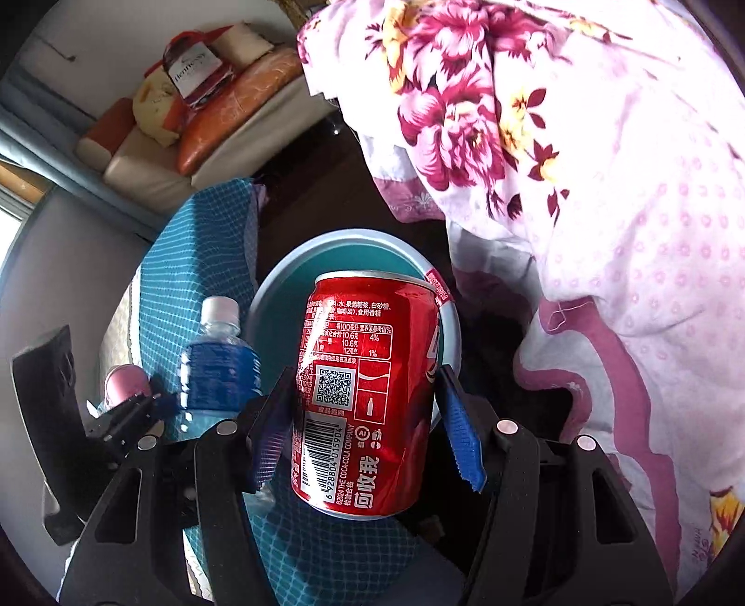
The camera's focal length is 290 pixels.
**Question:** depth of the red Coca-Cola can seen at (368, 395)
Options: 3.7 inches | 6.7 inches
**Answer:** 3.7 inches

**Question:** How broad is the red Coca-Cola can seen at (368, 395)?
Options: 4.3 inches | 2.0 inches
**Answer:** 2.0 inches

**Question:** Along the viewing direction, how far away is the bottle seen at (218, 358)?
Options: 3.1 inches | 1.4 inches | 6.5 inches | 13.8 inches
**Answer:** 6.5 inches

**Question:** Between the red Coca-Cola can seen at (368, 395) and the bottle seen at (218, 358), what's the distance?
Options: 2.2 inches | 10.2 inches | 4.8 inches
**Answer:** 4.8 inches

